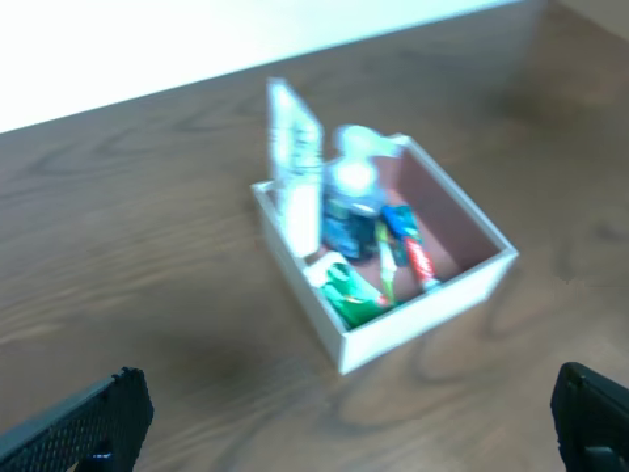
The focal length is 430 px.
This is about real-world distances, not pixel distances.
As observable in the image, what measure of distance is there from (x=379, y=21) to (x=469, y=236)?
1.785 feet

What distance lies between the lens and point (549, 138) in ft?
2.10

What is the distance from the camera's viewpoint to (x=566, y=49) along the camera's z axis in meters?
0.81

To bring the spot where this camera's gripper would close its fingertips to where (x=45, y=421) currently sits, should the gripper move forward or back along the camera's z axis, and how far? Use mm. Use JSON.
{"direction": "back", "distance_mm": 23}

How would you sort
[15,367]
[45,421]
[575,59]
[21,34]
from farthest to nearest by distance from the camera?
[575,59] > [21,34] > [15,367] > [45,421]

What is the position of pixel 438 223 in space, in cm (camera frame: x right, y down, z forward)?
(14.7, -1.5, 49.8)

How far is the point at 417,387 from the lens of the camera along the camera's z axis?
0.41 meters

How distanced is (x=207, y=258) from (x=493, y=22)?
775mm

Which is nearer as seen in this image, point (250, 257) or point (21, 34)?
point (250, 257)

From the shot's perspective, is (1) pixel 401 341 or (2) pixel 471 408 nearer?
(2) pixel 471 408

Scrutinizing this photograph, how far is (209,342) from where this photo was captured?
44.0 cm

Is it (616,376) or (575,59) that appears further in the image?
(575,59)

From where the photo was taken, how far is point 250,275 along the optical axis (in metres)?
0.49

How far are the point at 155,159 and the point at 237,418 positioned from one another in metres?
0.38

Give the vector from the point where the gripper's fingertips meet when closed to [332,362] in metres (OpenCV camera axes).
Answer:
(0.013, 0.093, 0.331)

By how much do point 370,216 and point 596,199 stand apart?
1.189ft

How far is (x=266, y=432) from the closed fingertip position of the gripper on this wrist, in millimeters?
330

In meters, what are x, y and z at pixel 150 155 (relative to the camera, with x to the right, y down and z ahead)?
(-0.229, -0.113, 0.609)

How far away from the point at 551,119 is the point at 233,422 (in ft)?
2.11

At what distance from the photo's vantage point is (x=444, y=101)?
0.69 meters

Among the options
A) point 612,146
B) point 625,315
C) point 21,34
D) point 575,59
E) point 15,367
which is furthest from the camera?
point 575,59

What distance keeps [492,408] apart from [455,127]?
0.42 metres

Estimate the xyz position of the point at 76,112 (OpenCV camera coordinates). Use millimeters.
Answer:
(-358, -187, 662)

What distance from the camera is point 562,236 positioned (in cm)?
52.4

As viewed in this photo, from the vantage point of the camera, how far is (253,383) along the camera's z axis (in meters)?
0.41

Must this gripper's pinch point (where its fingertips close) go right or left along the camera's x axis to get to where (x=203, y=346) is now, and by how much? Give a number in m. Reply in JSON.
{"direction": "left", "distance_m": 0.116}

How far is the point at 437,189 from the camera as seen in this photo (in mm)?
473
